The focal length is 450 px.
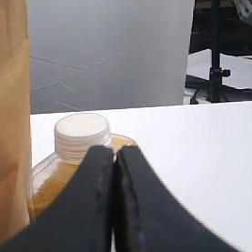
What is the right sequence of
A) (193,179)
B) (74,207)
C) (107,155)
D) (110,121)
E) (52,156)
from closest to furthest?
(74,207)
(107,155)
(52,156)
(193,179)
(110,121)

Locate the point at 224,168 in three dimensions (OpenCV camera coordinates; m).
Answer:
(0.118, 0.051, 0.558)

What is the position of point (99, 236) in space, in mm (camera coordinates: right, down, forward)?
(-4, 18, 75)

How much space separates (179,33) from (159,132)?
15.32 inches

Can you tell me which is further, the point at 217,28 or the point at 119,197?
the point at 217,28

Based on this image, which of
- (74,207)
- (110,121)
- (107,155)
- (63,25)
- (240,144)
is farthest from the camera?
(63,25)

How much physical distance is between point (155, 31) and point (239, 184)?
60.3 cm

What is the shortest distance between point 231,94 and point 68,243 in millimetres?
1078

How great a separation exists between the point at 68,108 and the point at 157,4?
346mm

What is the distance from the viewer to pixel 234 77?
3.856 feet

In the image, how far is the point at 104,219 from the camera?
0.272 feet

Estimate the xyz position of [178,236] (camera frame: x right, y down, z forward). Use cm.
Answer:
(0.8, 1.8, 7.5)

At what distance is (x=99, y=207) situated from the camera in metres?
0.085

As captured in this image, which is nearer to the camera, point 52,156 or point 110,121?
point 52,156

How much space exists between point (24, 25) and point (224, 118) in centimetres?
40.6

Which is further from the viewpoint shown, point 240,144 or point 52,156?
point 240,144

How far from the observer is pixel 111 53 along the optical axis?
1.086m

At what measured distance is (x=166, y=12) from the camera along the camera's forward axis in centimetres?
101.4

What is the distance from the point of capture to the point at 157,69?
1.094 meters

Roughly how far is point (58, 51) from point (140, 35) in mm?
201

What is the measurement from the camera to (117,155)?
11.0 centimetres

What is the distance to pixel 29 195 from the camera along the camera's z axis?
0.328 m

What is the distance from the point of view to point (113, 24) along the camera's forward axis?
104.9 cm
